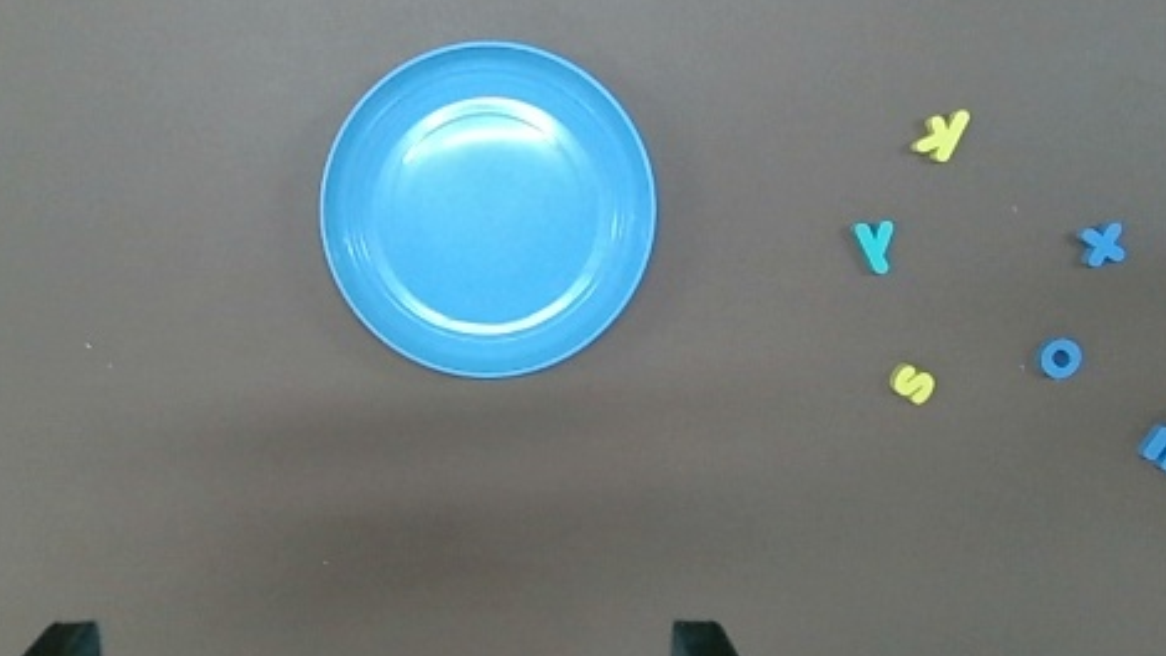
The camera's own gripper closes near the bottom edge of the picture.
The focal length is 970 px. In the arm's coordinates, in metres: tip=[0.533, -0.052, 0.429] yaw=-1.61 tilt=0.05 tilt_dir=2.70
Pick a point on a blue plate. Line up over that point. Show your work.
Blue plate: pixel (488, 200)
Going straight down, the gripper lands at: (446, 290)
Offset right in the picture ≈ 0.026 m
Offset up in the picture ≈ 0.054 m
Picture right, in the arm's axes = (cos(yaw), sin(yaw)) = (cos(-1.61), sin(-1.61)) = (-0.039, -0.999)
Picture up, in the arm's axes = (-sin(yaw), cos(yaw)) = (0.999, -0.039)
Move = offset right × picture right + offset up × picture up = 0.026 × (-0.039, -0.999) + 0.054 × (0.999, -0.039) = (0.053, -0.028) m
Goal = tip + move = (0.533, -0.052) + (0.053, -0.028) = (0.586, -0.080) m
Length of the move = √(0.053² + (-0.028)²) = 0.060 m
Lined up already (within 0.02 m)? 0.060 ≥ 0.02, so no
